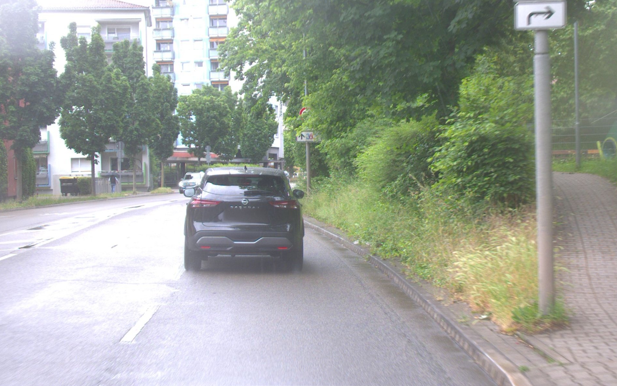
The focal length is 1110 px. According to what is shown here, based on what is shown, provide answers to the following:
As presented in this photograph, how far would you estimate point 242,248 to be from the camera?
1585 cm

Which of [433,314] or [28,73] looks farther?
[28,73]

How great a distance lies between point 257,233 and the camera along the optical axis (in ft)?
52.3

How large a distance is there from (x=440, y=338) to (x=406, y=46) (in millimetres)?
8771

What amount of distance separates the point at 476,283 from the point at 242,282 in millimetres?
5233

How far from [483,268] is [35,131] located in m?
45.8

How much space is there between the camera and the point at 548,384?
7489mm

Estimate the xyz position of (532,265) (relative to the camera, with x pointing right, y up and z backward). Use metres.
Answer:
(2.28, -0.73, -11.32)

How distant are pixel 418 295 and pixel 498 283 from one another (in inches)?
145

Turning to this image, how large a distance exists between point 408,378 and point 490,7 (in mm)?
10598

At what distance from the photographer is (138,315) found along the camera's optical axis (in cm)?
1158

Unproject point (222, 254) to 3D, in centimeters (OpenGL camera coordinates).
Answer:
(-125, -88, -1606)

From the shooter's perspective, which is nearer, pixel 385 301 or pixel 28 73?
pixel 385 301

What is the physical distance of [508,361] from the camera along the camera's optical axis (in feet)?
27.4

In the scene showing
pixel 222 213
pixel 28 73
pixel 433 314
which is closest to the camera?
pixel 433 314

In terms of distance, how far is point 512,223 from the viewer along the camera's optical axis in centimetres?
1352

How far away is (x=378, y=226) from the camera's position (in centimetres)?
2259

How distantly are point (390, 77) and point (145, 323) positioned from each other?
9.66 metres

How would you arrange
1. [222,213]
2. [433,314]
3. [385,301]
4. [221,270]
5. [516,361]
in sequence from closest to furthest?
[516,361], [433,314], [385,301], [222,213], [221,270]

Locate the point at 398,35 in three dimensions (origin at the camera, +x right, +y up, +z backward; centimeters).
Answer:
(149, 258, -1832)

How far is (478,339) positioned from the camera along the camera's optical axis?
959 cm

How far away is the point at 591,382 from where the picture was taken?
7475mm

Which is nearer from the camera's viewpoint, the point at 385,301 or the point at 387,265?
the point at 385,301
